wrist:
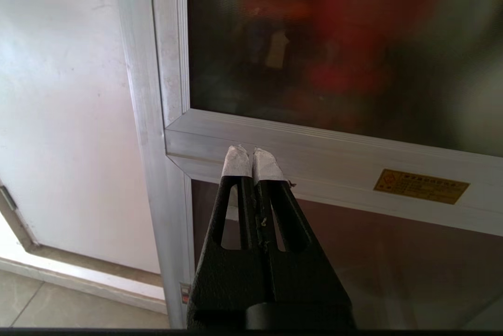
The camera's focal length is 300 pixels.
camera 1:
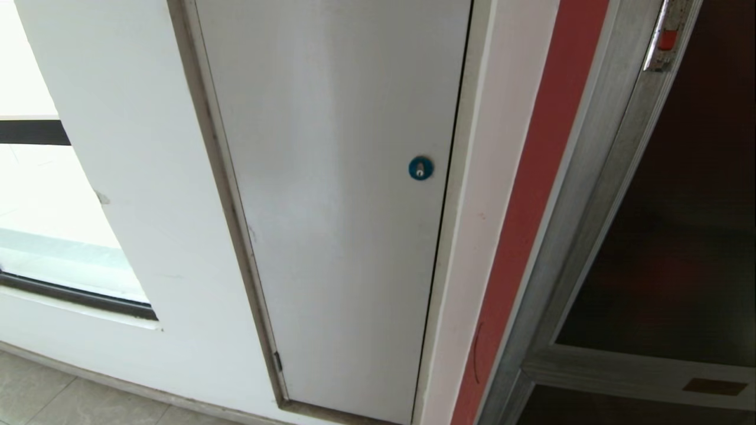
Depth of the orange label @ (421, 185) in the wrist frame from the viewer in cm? 32.6 cm
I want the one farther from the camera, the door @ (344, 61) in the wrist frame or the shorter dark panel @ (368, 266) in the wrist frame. the shorter dark panel
